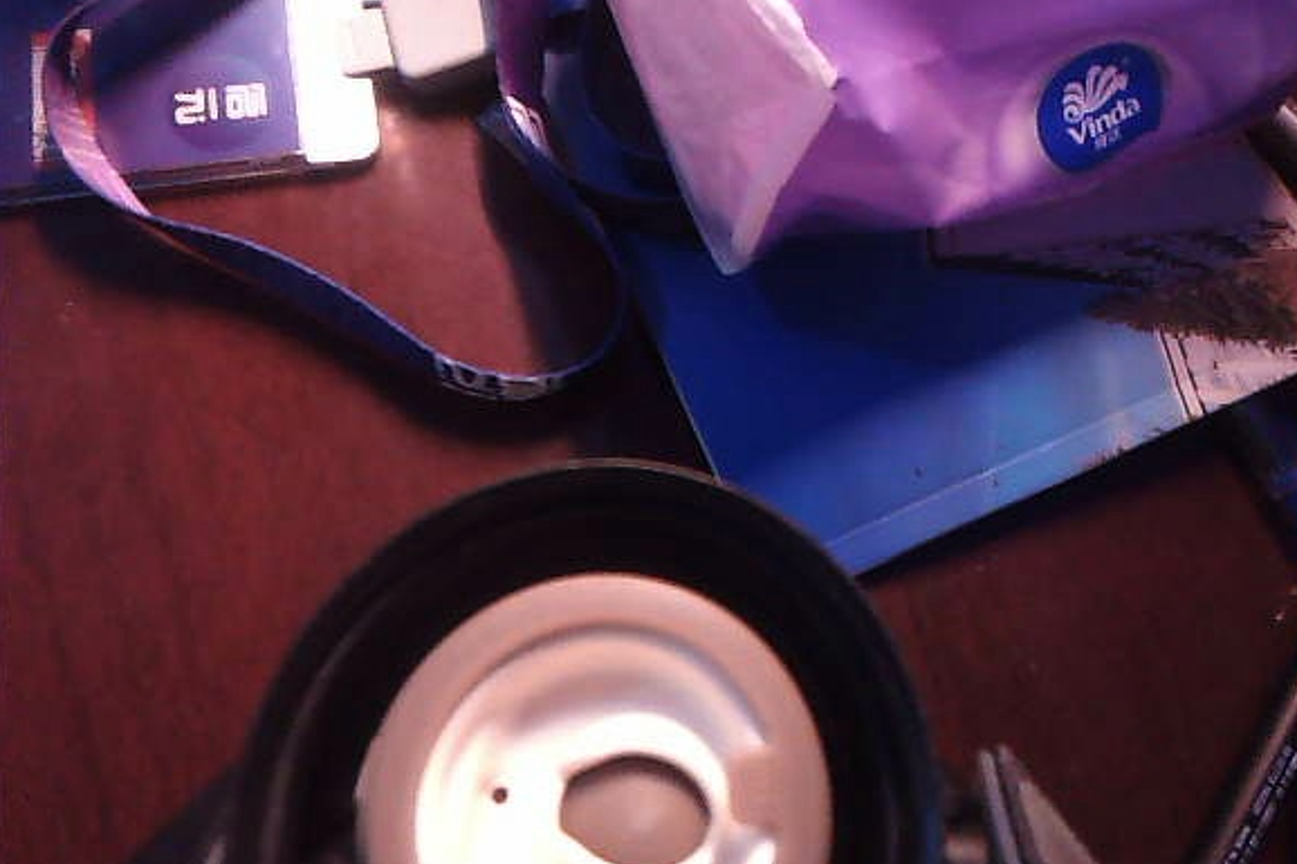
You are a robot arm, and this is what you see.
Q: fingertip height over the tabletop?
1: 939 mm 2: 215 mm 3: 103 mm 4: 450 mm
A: 3
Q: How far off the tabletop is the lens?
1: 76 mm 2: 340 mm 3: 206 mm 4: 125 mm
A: 3
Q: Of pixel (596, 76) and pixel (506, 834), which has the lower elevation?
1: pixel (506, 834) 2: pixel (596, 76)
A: 2
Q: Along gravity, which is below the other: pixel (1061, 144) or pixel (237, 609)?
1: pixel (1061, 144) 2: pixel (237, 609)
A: 2
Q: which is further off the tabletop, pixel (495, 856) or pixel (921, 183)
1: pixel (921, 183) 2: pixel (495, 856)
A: 2
